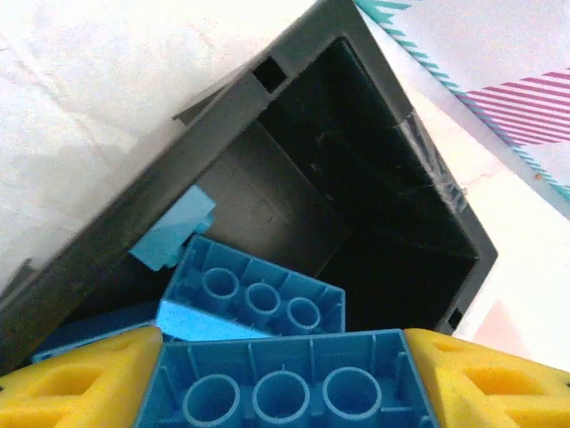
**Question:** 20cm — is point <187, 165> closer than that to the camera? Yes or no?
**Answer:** Yes

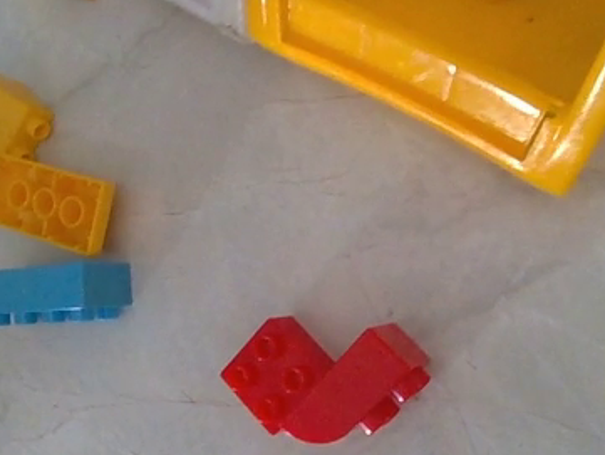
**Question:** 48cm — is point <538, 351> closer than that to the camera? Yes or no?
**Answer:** Yes

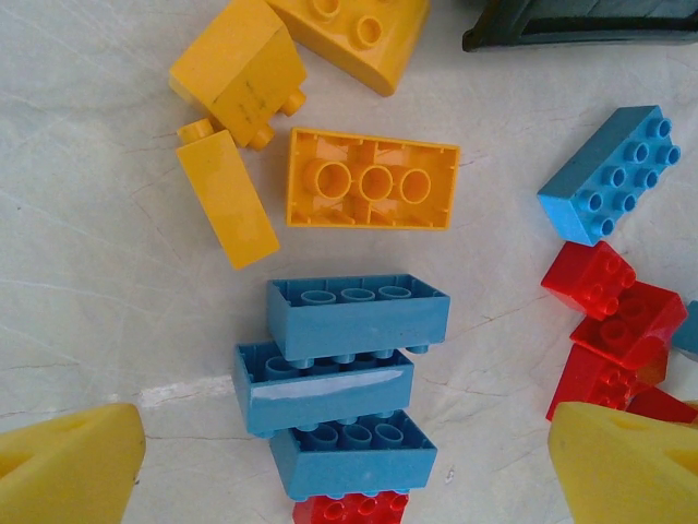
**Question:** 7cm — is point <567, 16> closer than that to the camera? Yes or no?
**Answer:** No

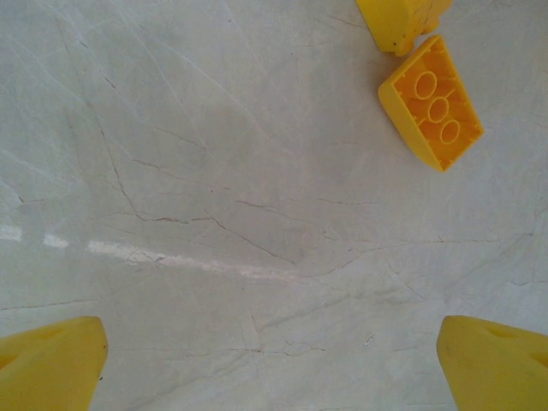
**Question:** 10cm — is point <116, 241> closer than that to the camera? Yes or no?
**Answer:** No

